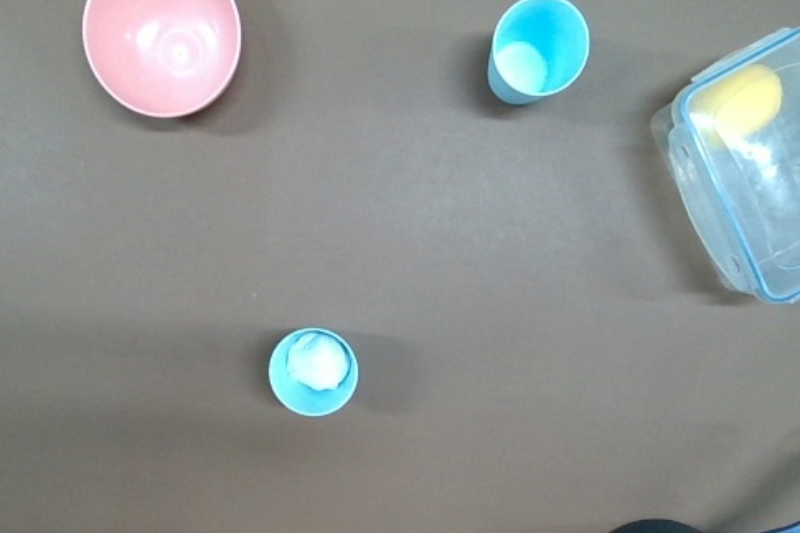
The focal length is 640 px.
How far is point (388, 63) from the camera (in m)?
0.58
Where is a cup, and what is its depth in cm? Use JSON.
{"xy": [540, 48], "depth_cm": 56.6}
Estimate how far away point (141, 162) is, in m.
0.60
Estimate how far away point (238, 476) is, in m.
0.65
